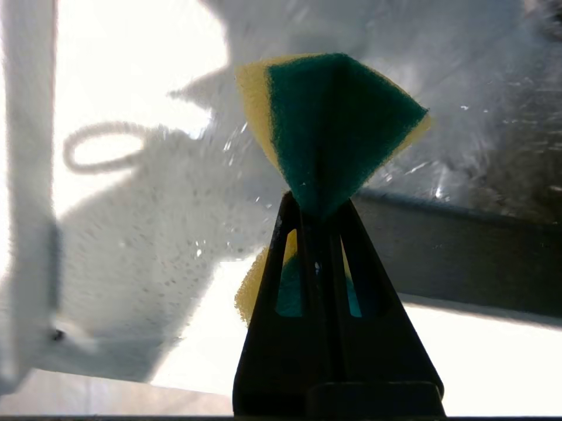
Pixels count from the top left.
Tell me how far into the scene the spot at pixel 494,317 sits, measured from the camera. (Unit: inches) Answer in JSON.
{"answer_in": 10.4}
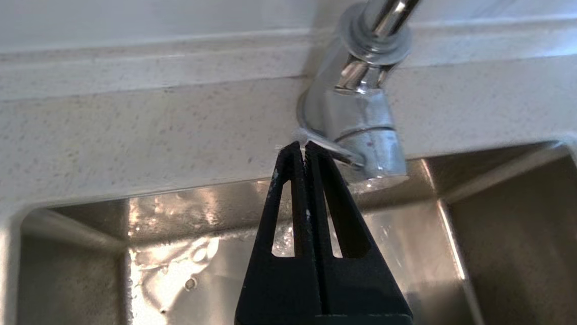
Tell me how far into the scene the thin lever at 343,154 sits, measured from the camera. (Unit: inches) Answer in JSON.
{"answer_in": 8.1}
